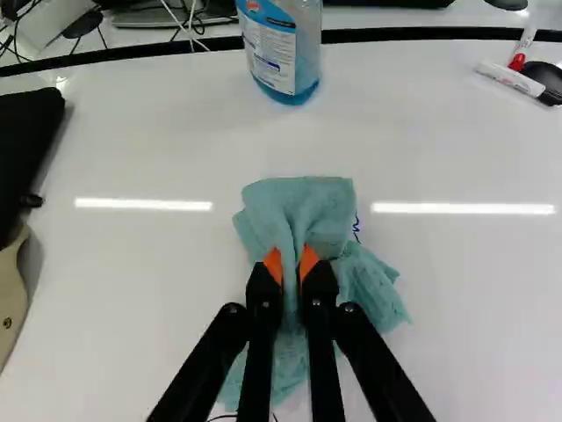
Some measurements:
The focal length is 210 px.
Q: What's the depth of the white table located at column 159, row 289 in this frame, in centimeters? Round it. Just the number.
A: 23
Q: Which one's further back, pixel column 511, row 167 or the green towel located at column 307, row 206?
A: pixel column 511, row 167
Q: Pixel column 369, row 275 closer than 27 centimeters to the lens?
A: Yes.
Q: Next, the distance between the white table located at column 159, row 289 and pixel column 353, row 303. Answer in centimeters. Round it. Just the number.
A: 21
